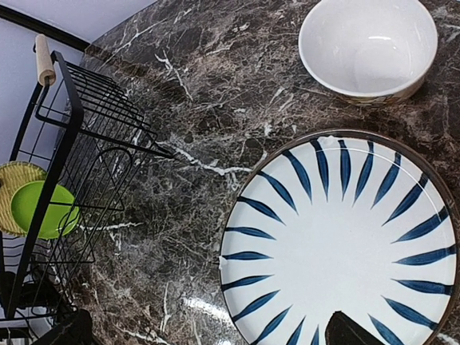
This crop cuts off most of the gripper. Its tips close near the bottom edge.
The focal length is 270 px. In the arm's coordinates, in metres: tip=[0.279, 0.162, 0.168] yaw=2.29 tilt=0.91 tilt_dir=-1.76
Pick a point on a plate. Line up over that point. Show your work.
Plate: pixel (345, 224)
Where the gripper would land: (318, 286)
Offset right in the image ≈ 0.024 m
Offset up in the image ≈ 0.048 m
Image right, in the arm's axes = (cos(yaw), sin(yaw)) = (cos(2.29), sin(2.29)) = (-0.659, 0.752)
Image up, in the arm's axes = (-sin(yaw), cos(yaw)) = (-0.752, -0.659)
Move = offset right × image right + offset up × image up = 0.024 × (-0.659, 0.752) + 0.048 × (-0.752, -0.659) = (-0.052, -0.014) m
New position = tip + move = (0.279, 0.162) + (-0.052, -0.014) = (0.227, 0.148) m
Distance to move = √((-0.052)² + (-0.014)²) = 0.054 m
Lined up to begin with (within 0.02 m)? 0.054 ≥ 0.02, so no
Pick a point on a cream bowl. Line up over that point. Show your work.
Cream bowl: pixel (370, 49)
Where the gripper would land: (318, 286)
Offset right in the image ≈ 0.077 m
Offset up in the image ≈ 0.204 m
Image right, in the arm's axes = (cos(yaw), sin(yaw)) = (cos(2.29), sin(2.29)) = (-0.659, 0.752)
Image up, in the arm's axes = (-sin(yaw), cos(yaw)) = (-0.752, -0.659)
Move = offset right × image right + offset up × image up = 0.077 × (-0.659, 0.752) + 0.204 × (-0.752, -0.659) = (-0.204, -0.077) m
New position = tip + move = (0.279, 0.162) + (-0.204, -0.077) = (0.075, 0.085) m
Distance to move = √((-0.204)² + (-0.077)²) = 0.218 m
Lined up to begin with (within 0.02 m)? 0.218 ≥ 0.02, so no
